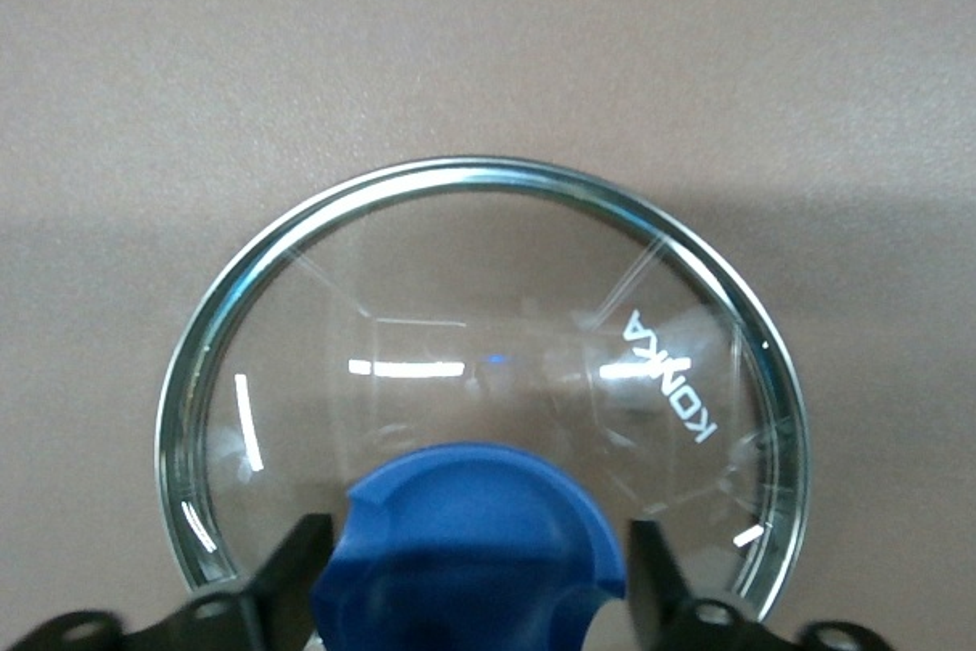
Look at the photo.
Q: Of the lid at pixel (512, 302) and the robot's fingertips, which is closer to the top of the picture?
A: the lid at pixel (512, 302)
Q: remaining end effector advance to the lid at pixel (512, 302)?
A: 0.005 meters
